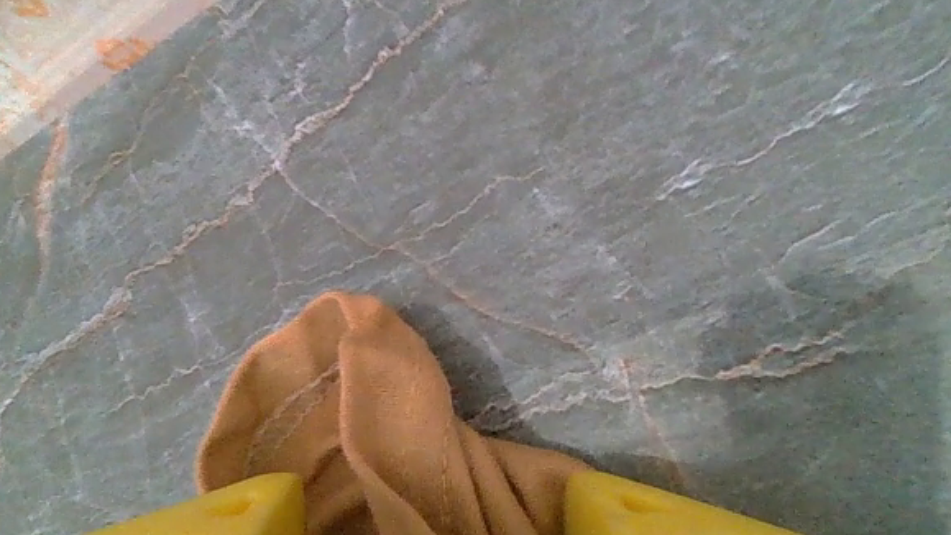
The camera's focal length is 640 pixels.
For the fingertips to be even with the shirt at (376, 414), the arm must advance 1.0 centimeters.
